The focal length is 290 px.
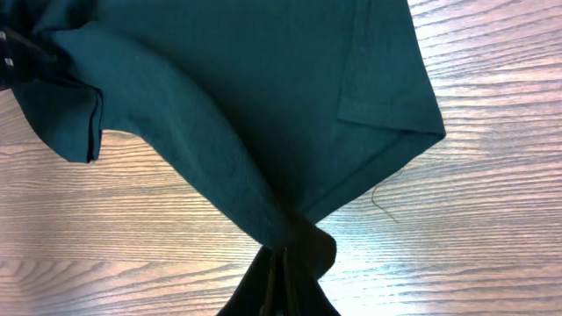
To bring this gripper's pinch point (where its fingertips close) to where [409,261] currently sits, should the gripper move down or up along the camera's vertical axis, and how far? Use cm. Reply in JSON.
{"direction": "down", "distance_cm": 6.0}

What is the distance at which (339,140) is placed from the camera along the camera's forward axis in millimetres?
261

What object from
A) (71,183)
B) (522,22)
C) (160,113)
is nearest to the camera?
(522,22)

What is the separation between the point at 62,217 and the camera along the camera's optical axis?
371mm

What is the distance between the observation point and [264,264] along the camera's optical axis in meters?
0.077

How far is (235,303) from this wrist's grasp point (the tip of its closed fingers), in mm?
38

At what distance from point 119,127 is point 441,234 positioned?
1.147 feet

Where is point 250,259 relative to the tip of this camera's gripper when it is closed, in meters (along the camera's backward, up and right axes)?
(-0.207, -0.074, -0.029)

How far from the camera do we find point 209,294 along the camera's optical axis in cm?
32.0

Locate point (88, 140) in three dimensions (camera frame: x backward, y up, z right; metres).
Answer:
(-0.336, 0.020, -0.226)

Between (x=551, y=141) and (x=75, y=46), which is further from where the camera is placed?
(x=75, y=46)

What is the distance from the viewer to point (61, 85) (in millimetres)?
328

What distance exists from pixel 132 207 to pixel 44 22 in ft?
0.748

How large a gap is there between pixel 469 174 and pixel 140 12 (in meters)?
0.360

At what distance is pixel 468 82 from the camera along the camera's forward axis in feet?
0.764

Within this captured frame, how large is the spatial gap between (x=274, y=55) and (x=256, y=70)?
2.2 centimetres

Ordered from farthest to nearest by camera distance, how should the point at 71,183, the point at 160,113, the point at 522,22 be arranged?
the point at 71,183
the point at 160,113
the point at 522,22

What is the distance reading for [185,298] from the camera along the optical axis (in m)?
0.329

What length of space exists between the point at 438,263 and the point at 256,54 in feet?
0.836

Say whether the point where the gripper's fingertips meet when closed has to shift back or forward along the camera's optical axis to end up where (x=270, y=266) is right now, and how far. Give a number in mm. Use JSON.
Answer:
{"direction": "back", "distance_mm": 18}

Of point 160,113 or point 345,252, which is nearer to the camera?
point 345,252

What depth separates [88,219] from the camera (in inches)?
14.16

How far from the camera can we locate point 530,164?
0.226m

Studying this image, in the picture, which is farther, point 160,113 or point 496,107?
point 160,113

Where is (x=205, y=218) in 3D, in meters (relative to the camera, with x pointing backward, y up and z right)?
(-0.313, -0.067, -0.081)

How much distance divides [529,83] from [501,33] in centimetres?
4.5

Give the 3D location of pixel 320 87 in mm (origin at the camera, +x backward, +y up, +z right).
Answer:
(-262, 64, 39)
